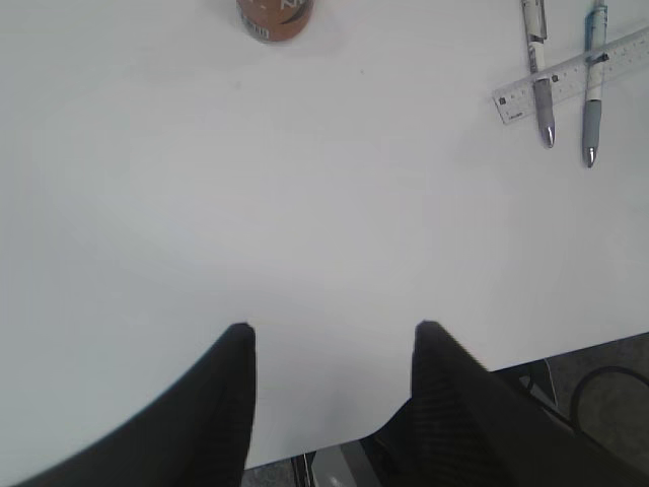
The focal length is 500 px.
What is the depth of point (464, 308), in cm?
39.9
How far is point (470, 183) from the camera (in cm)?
40.7
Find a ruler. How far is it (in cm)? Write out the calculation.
Pixel: (625, 55)
Endpoints: (569, 60), (583, 93)
Size in the image = √((583 − 569)² + (93 − 60)²) = 36 px
Actual size ≈ 3.0 cm
Distance from the camera = focal length × actual size ÷ size in the image = 500 × 3.0 ÷ 36 = 41.7 cm
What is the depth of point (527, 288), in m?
0.406
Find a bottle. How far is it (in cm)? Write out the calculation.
Pixel: (274, 20)
Endpoints: (243, 20), (307, 20)
Size in the image = 307 − 243 = 64 px
Actual size ≈ 4.7 cm
Distance from the camera = focal length × actual size ÷ size in the image = 500 × 4.7 ÷ 64 = 36.7 cm
